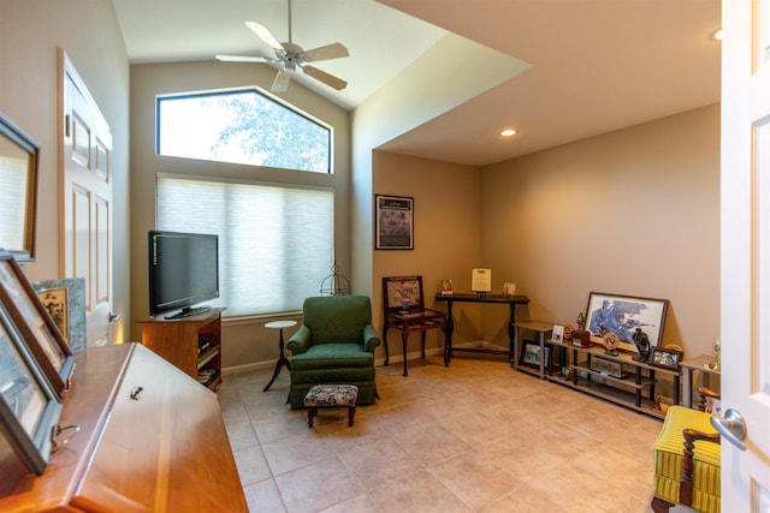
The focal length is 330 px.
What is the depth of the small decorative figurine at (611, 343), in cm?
316.2
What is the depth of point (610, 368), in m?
3.271
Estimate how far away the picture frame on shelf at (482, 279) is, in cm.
432.8
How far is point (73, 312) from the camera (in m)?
1.280
